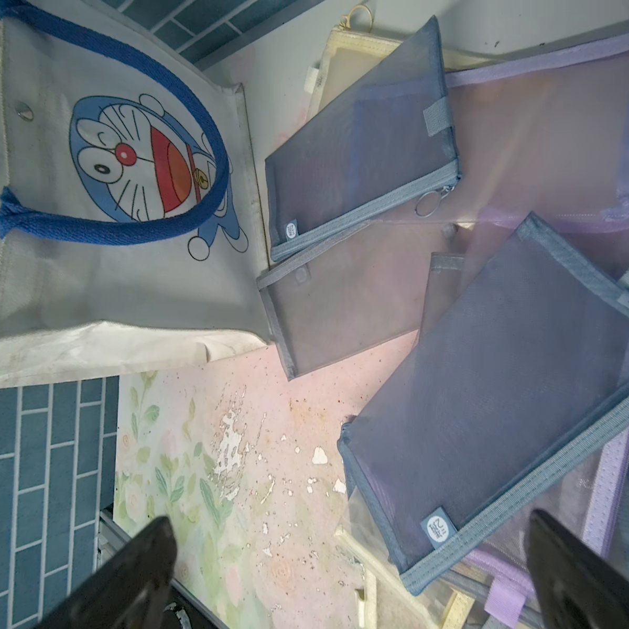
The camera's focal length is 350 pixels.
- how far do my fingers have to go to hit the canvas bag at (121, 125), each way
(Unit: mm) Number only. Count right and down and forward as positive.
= [-191, -95, 279]
